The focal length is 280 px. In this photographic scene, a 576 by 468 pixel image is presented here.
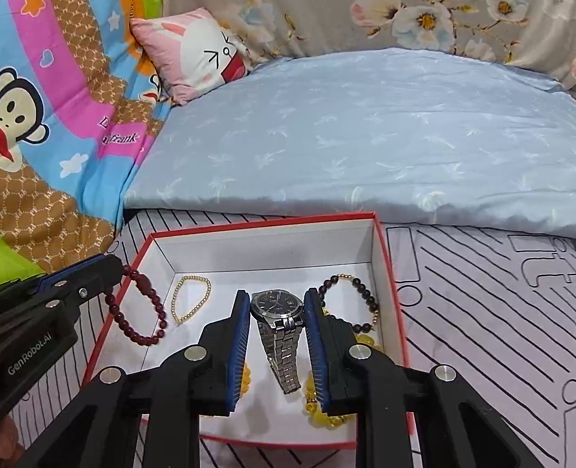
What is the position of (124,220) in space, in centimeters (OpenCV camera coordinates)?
(-28.1, -2.3, 43.0)

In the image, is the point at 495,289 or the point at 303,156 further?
the point at 303,156

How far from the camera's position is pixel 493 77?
609mm

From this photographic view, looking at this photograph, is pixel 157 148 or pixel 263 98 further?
pixel 263 98

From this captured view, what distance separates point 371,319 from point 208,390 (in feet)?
0.645

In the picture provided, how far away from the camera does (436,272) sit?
0.830ft

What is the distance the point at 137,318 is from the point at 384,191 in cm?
29.2

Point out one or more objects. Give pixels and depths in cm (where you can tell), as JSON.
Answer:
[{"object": "light blue quilt", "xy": [390, 151], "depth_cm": 36.7}, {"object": "thin gold bracelet", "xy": [191, 300]}, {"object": "silver watch", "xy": [278, 311], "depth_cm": 11.8}, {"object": "pink cushion", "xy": [194, 50], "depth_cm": 71.3}, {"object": "dark bead bracelet", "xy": [351, 302]}, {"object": "cartoon monkey blanket", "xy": [15, 105]}]

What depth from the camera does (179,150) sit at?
19.32 inches

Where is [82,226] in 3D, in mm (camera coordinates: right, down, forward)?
(-361, -12, 404)

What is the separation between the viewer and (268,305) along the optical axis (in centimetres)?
12.1

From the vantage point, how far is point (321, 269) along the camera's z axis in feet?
0.936

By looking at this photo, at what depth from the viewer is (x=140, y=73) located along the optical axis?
66.3cm

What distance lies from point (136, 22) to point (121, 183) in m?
0.611

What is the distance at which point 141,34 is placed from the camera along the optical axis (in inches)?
24.57

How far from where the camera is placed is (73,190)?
384mm

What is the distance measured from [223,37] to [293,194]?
2.749ft

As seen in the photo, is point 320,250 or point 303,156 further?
point 303,156
